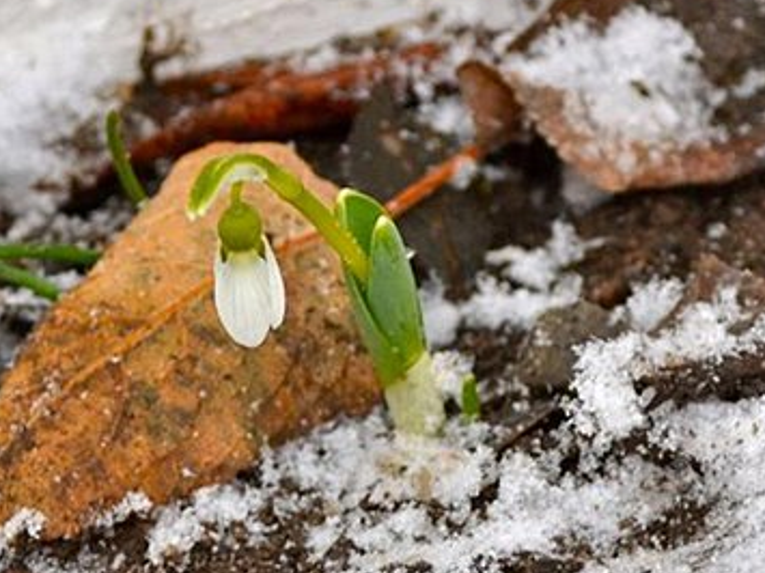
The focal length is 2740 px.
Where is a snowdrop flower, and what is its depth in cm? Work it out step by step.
Pixel: (246, 276)
Edge pixels: (235, 190), (255, 345)
Apparent size = sqrt((255 - 235)**2 + (345 - 190)**2) = 156 px
True size ~ 2.1 cm
Distance from the camera = focal length * true size / apparent size = 2740 * 2.1 / 156 = 36.9 cm
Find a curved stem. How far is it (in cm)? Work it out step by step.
Pixel: (123, 162)
Edge pixels: (108, 113), (138, 207)
Apparent size = sqrt((138 - 108)**2 + (207 - 113)**2) = 99 px
True size ~ 1.5 cm
Distance from the camera = focal length * true size / apparent size = 2740 * 1.5 / 99 = 41.5 cm
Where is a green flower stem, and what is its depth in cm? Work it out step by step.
Pixel: (302, 205)
Edge pixels: (235, 154), (369, 263)
Apparent size = sqrt((369 - 235)**2 + (263 - 154)**2) = 173 px
True size ~ 2.3 cm
Distance from the camera = focal length * true size / apparent size = 2740 * 2.3 / 173 = 36.4 cm
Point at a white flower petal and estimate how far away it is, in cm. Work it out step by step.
Pixel: (242, 298)
Edge pixels: (235, 253), (251, 345)
Apparent size = sqrt((251 - 235)**2 + (345 - 253)**2) = 93 px
True size ~ 1.2 cm
Distance from the camera = focal length * true size / apparent size = 2740 * 1.2 / 93 = 35.4 cm
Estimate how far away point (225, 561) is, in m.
0.38
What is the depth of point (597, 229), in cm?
42.2
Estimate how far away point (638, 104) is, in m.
0.42
